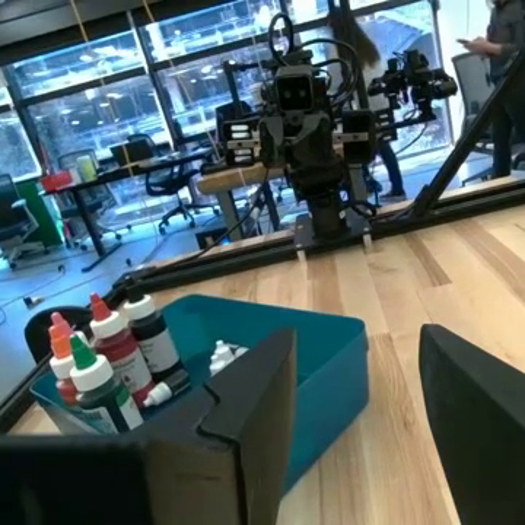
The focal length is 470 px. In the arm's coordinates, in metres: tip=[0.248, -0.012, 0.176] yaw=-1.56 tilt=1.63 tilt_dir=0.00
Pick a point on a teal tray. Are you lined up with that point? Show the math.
Teal tray: pixel (206, 320)
Where the gripper would land if lowered vertically: below the image
Offset right in the image ≈ -0.169 m
Offset up in the image ≈ 0.389 m
Image right, in the arm's axes = (cos(yaw), sin(yaw)) = (cos(-1.56), sin(-1.56)) = (0.011, -1.000)
Image up, in the arm's axes = (-sin(yaw), cos(yaw)) = (1.000, 0.011)
Move = offset right * image right + offset up * image up = -0.169 * (0.011, -1.000) + 0.389 * (1.000, 0.011) = (0.387, 0.173) m
Target = tip + move = (0.248, -0.012) + (0.387, 0.173) = (0.635, 0.161) m
Length of the move = sqrt(0.387^2 + 0.173^2) = 0.424 m
Lined up (within 0.02 m)? 0.424 >= 0.02, so no
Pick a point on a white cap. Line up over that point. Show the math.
White cap: pixel (89, 378)
Where the gripper would land if lowered vertically: below the image
Offset right in the image ≈ -0.203 m
Offset up in the image ≈ 0.208 m
Image right, in the arm's axes = (cos(yaw), sin(yaw)) = (cos(-1.56), sin(-1.56)) = (0.011, -1.000)
Image up, in the arm's axes = (-sin(yaw), cos(yaw)) = (1.000, 0.011)
Move = offset right * image right + offset up * image up = -0.203 * (0.011, -1.000) + 0.208 * (1.000, 0.011) = (0.206, 0.205) m
Target = tip + move = (0.248, -0.012) + (0.206, 0.205) = (0.454, 0.193) m
Length of the move = sqrt(0.206^2 + 0.205^2) = 0.291 m
Lined up already (within 0.02 m)? 0.291 >= 0.02, so no
